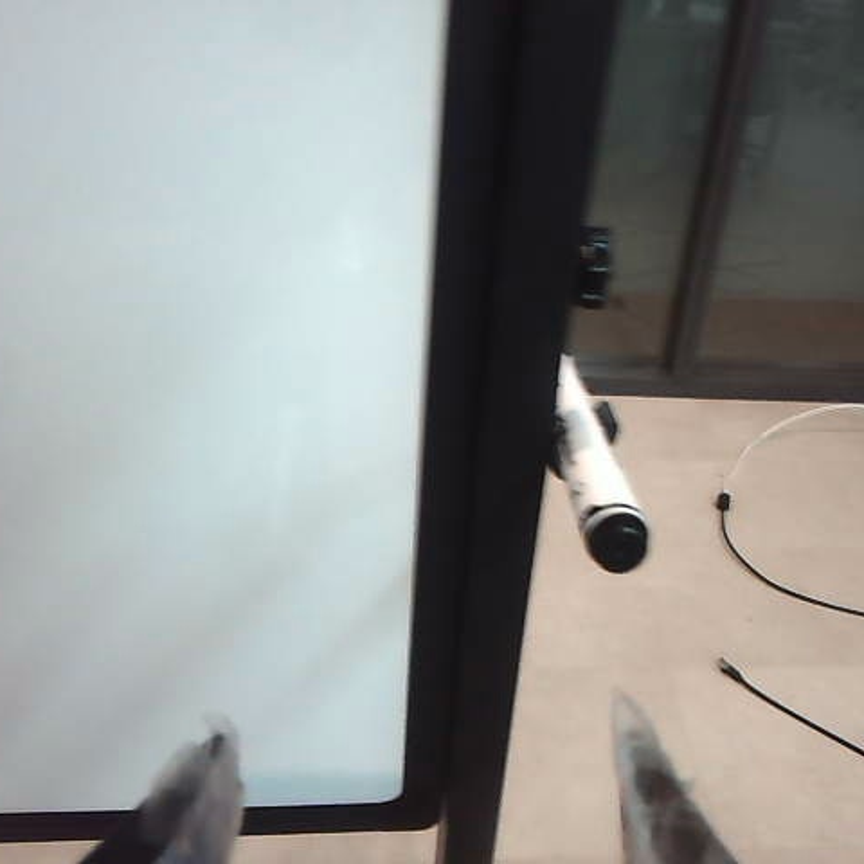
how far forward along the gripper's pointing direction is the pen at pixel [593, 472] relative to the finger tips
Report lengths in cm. 11.1 centimetres
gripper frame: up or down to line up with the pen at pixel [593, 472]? Down
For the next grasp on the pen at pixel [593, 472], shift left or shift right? Right
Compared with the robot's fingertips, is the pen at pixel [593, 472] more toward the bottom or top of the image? Top
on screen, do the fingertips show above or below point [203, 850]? Above
